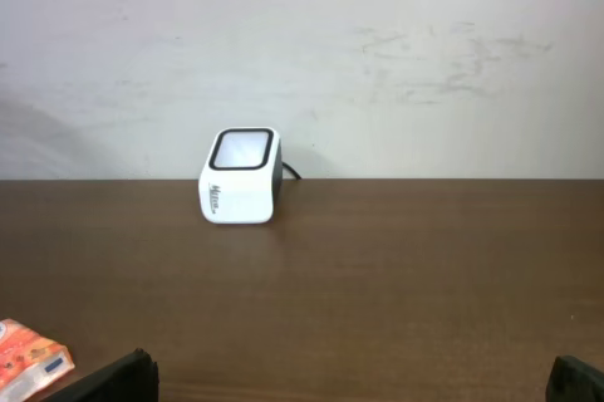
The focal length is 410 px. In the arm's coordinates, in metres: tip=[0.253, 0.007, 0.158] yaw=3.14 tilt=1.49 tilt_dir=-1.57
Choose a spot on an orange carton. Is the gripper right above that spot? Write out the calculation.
Orange carton: at (9, 362)
Spot straight below the gripper: below the picture
Error right in the picture ≈ -0.246 m
Error up in the picture ≈ 0.137 m
Picture right, in the arm's axes = (cos(yaw), sin(yaw)) = (cos(3.14), sin(3.14)) = (-1.000, 0.002)
Picture up, in the arm's axes = (-sin(yaw), cos(yaw)) = (-0.002, -1.000)
Move = error right × picture right + error up × picture up = -0.246 × (-1.000, 0.002) + 0.137 × (-0.002, -1.000) = (0.246, -0.137) m
Goal = tip + move = (0.253, 0.007) + (0.246, -0.137) = (0.499, -0.130) m
Length of the move = √(0.246² + (-0.137)²) = 0.282 m
Lined up (within 0.02 m)? 0.282 ≥ 0.02, so no
